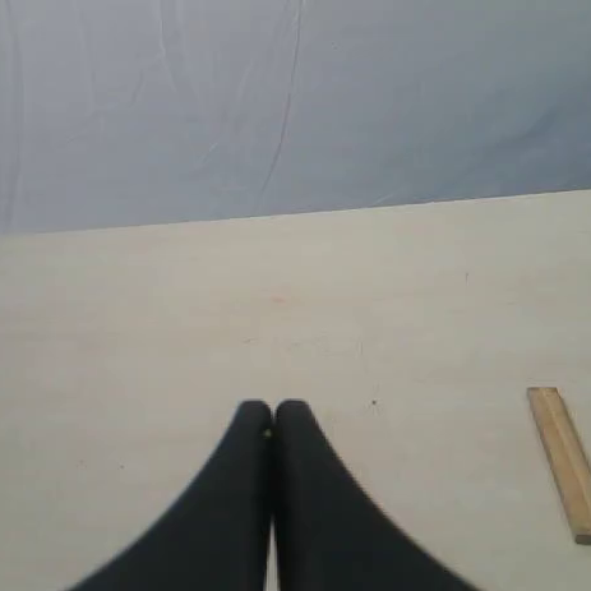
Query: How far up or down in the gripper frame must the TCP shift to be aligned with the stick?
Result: 15.0 cm down
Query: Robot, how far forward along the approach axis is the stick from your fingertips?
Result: around 19.5 cm
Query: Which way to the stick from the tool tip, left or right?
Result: right
